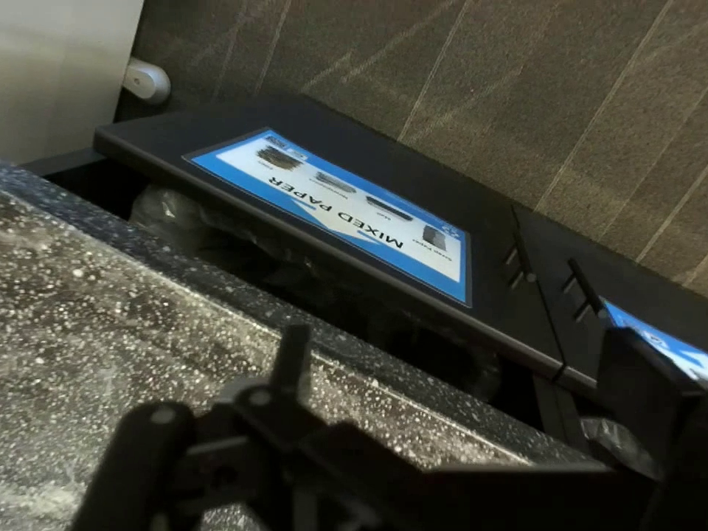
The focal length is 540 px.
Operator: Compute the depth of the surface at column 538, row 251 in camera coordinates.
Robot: The depth is 765 mm.
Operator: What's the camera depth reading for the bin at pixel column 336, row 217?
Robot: About 521 mm from the camera.
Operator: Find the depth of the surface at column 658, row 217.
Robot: About 1030 mm.
